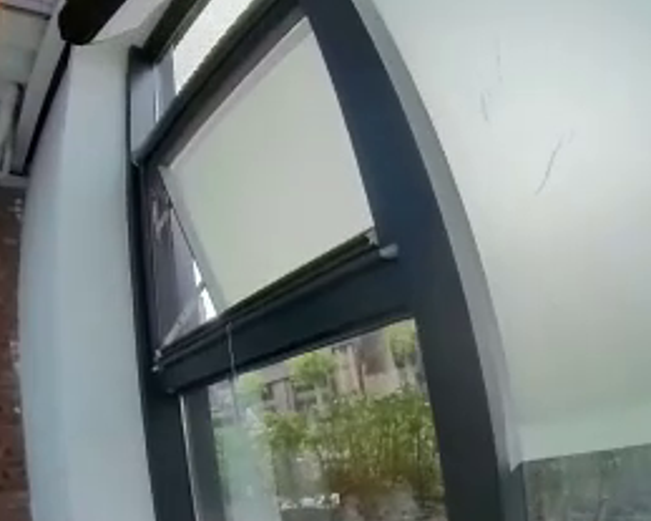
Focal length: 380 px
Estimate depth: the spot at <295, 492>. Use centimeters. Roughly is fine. Roughly 77 cm.
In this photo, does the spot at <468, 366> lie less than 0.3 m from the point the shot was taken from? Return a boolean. False
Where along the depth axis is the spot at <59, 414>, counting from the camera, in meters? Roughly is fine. 0.91 m or so.
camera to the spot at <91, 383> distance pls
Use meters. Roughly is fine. 0.97 m.
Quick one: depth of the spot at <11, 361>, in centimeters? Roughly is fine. Close to 164 cm.
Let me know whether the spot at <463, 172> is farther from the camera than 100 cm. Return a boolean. False
